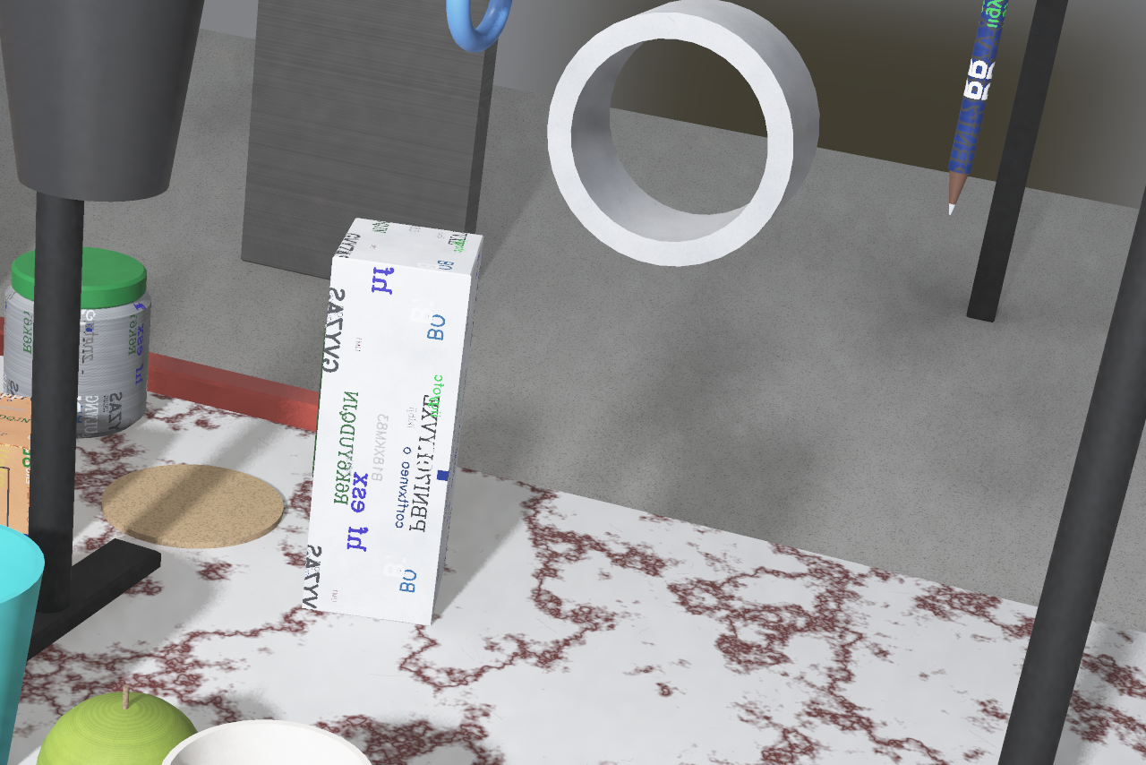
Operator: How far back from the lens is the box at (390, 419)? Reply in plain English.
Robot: I'd estimate 2.9ft.
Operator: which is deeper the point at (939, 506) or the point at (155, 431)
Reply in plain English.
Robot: the point at (939, 506)
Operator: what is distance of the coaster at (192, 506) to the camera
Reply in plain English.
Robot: That's 3.4ft.
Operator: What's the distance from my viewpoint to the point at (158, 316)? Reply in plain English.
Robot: It's roughly 10.3ft from the lens.
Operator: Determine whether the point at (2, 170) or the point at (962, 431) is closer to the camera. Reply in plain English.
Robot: Going with the point at (962, 431).
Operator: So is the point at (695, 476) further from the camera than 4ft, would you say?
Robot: yes
